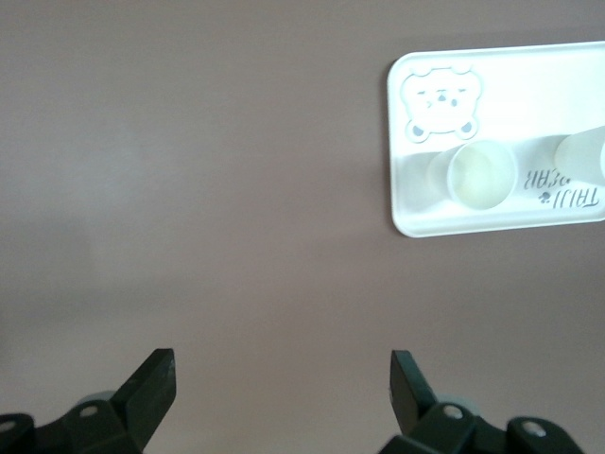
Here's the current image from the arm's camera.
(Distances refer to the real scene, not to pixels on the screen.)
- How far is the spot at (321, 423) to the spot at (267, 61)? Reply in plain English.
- Going straight from the spot at (321, 423) to the spot at (267, 61) covers 48.3cm.
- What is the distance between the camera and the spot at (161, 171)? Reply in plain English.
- From the viewpoint of this photo, the spot at (161, 171) is 44.3cm away.
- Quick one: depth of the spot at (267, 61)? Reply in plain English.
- Along the camera's viewing axis, the spot at (267, 61) is 42.9cm out.
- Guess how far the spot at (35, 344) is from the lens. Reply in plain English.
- The camera is separated from the spot at (35, 344) by 47.0cm.
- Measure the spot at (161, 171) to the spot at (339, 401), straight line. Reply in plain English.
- The distance separating the spot at (161, 171) and the spot at (339, 401) is roughly 38.8cm.
